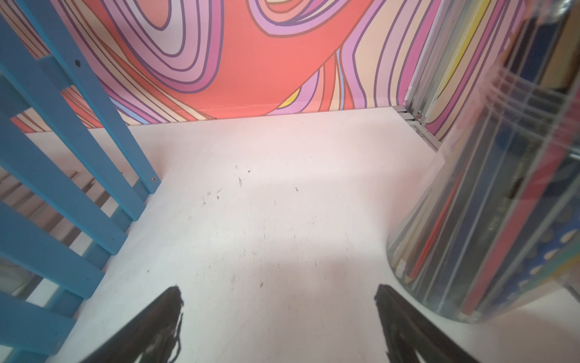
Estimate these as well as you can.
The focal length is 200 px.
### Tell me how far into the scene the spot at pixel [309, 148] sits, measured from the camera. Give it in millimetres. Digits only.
304

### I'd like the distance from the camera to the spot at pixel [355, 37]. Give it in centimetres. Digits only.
34.2

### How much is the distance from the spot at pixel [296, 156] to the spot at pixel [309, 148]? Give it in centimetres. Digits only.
2.8

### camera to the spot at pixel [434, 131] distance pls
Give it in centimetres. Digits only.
35.1

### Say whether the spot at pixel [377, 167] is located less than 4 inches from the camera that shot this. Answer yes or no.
no

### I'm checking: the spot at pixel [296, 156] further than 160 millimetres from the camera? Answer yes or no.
yes

